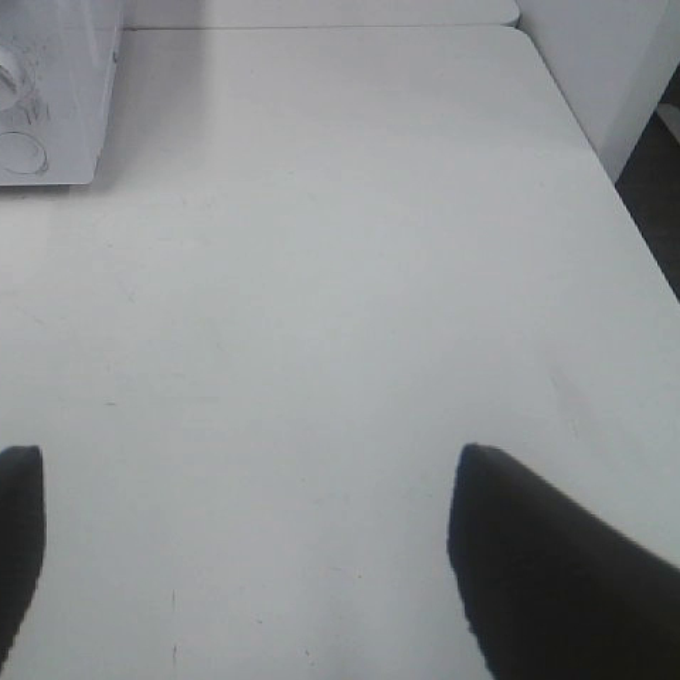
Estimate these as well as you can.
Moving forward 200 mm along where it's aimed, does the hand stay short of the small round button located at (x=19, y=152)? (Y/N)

Y

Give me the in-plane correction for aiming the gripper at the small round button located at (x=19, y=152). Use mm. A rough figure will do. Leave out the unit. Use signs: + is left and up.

(151, 1)

